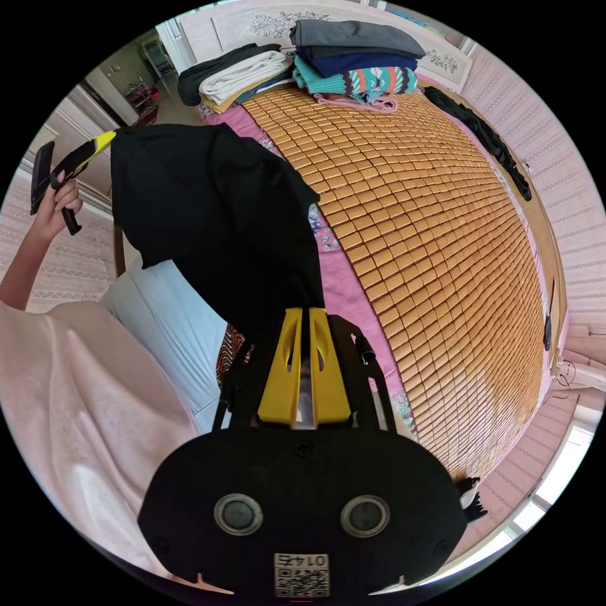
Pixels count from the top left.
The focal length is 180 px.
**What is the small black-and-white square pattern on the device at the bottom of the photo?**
It is a QR code on a label.

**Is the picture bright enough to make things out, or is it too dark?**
Bright enough, with daylight

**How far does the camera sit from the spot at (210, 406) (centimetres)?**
24.2 centimeters

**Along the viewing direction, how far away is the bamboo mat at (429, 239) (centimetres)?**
32.1 centimeters

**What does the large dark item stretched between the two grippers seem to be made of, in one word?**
Fabric

